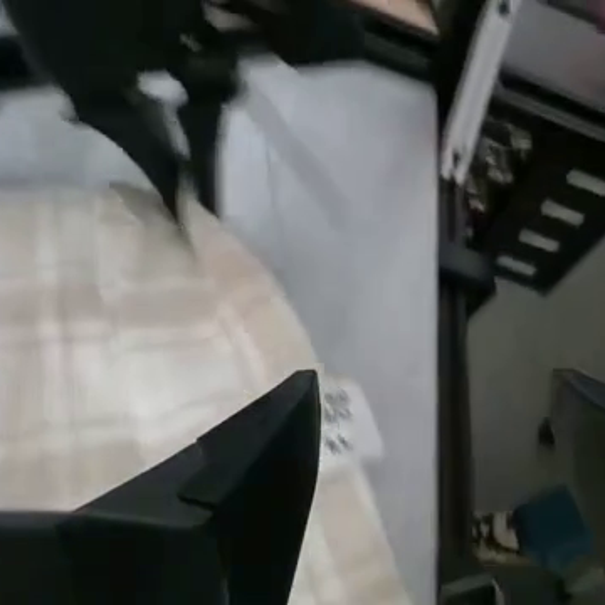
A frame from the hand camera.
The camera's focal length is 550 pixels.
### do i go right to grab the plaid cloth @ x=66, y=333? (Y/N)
N

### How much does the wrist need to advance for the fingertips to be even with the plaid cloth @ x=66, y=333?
Approx. 12.6 cm

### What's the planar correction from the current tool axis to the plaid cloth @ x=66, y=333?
Left by 15.2 cm, down by 3.8 cm

